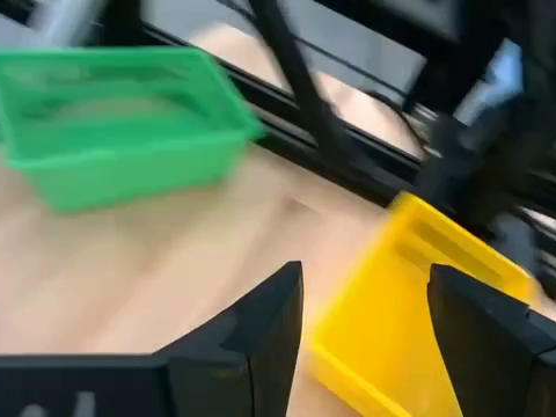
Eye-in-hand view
gripper to the green basket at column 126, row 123: go left or go right?
That's left.

How far should the end effector advance along its axis to be level with the green basket in inches? Roughly is fine.
9 in ahead.

